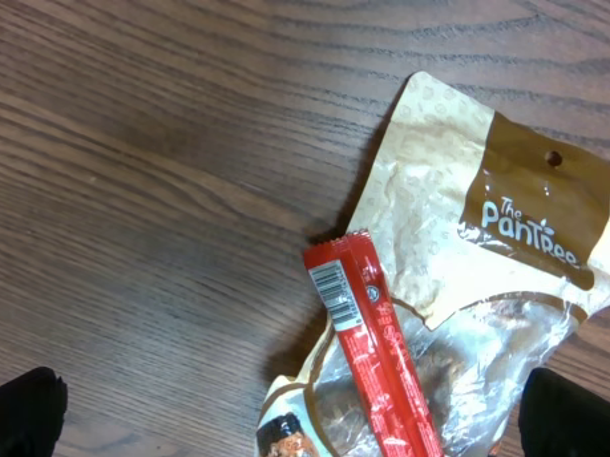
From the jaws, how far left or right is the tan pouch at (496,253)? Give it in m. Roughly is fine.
right by 0.10 metres

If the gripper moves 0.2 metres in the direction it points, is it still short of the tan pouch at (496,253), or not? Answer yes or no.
no

